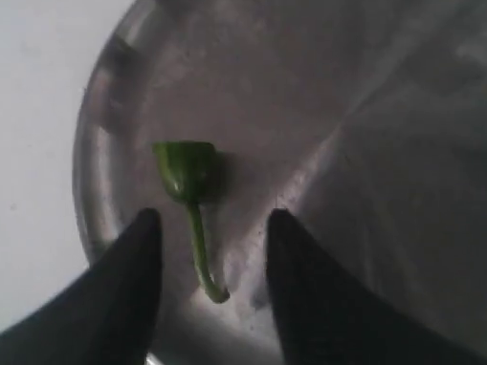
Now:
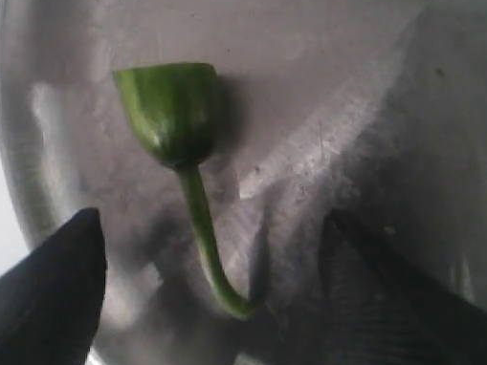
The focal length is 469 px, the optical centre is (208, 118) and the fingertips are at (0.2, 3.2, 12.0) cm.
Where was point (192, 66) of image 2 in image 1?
[200, 144]
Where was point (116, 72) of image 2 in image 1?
[154, 143]
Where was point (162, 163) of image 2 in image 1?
[176, 201]
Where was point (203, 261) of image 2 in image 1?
[196, 264]
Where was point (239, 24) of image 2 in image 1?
[231, 122]
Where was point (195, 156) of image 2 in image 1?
[199, 196]
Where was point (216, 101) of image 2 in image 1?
[213, 166]
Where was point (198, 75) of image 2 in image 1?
[203, 149]
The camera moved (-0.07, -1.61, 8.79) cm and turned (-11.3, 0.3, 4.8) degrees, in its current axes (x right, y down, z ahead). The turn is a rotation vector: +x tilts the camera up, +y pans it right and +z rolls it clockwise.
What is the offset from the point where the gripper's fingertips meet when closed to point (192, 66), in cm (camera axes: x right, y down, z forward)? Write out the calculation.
Match in image 1: (200, 144)
Lens distortion: small
With the camera's turn undone = (200, 144) rotated by (11.3, -0.3, -4.8) degrees = (196, 52)
Parallax in y = 52 − 66 = -14 px
Pixels from centre = 52 − 118 = -66 px
Depth = (focal length × move down − pixels from centre × move ahead) ÷ parallax = (469 × (-1.61) − (-66) × 8.79) ÷ (-14) = (-755.09 − (-580.14)) ÷ (-14) = -174.95 ÷ (-14) = 12.5 cm
Right of the camera = (x − centre x) × depth ÷ focal length = (192 − 208) × 12.5 ÷ 469 = -0.4 cm
Down from the camera = (y − centre y) × depth ÷ focal length = (66 − 118) × 12.5 ÷ 469 = -1.4 cm
Offset = (right, down, depth) − fingertips = (-0.4, -1.4, 12.5) − (0.2, 3.2, 12.0) = (-0.6, -4.6, 0.5) cm
Between the fingers? no
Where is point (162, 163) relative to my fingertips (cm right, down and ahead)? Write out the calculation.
Match in image 1: (176, 201)
Lens distortion: small
With the camera's turn undone = (176, 201) rotated by (11.3, -0.3, -4.8) degrees = (177, 110)
Parallax in y = 110 − 163 = -53 px
Pixels from centre = 110 − 118 = -8 px
Depth = (focal length × move down − pixels from centre × move ahead) ÷ parallax = (469 × (-1.61) − (-8) × 8.79) ÷ (-53) = (-755.09 − (-70.32)) ÷ (-53) = -684.77 ÷ (-53) = 12.9 cm
Right of the camera = (x − centre x) × depth ÷ focal length = (162 − 208) × 12.9 ÷ 469 = -1.3 cm
Down from the camera = (y − centre y) × depth ÷ focal length = (163 − 118) × 12.9 ÷ 469 = 1.2 cm
Offset = (right, down, depth) − fingertips = (-1.3, 1.2, 12.9) − (0.2, 3.2, 12.0) = (-1.5, -2.0, 0.9) cm
Between the fingers? no
